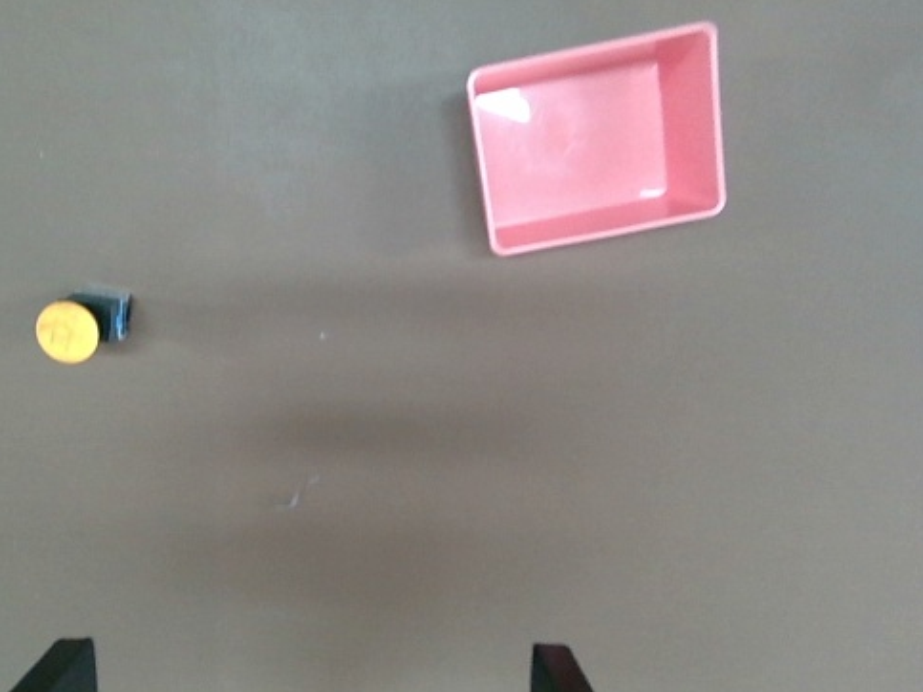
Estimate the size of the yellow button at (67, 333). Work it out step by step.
Physical size: about 3.8 cm
Edge pixels: (67, 301), (67, 362)
Size in pixels = 362 - 301 = 61 px
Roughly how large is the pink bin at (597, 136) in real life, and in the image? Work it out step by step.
Physical size: about 14.9 cm
Edge pixels: (479, 162), (719, 117)
Size in pixels = sqrt((719 - 479)^2 + (162 - 117)^2) = 244 px
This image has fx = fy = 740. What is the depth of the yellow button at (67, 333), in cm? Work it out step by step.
Depth = focal length * physical size / size in pixels = 740 * 3.8 / 61 = 46.1 cm
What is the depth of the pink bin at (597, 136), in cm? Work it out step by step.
Depth = focal length * physical size / size in pixels = 740 * 14.9 / 244 = 45.2 cm
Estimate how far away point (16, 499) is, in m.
0.578
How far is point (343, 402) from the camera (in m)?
0.555
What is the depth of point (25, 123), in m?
0.497
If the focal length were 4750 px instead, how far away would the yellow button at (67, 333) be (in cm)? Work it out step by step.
Depth = focal length * physical size / size in pixels = 4750 * 3.8 / 61 = 295.9 cm
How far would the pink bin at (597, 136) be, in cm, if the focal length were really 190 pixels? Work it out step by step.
Depth = focal length * physical size / size in pixels = 190 * 14.9 / 244 = 11.6 cm
